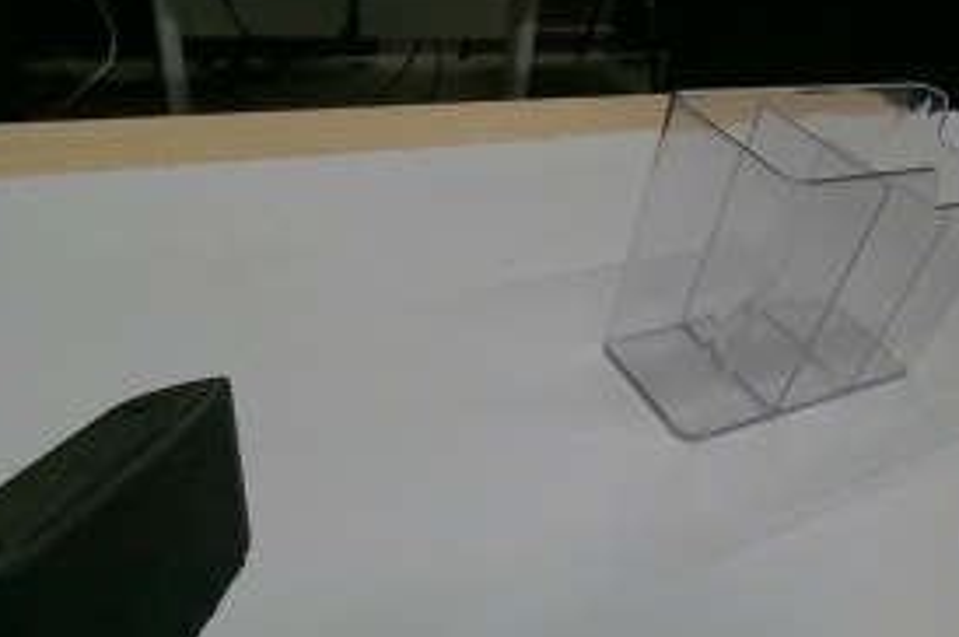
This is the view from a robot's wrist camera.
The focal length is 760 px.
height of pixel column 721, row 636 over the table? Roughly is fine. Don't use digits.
zero centimetres

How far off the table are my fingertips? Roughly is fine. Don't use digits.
ten centimetres

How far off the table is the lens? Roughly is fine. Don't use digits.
eighteen centimetres

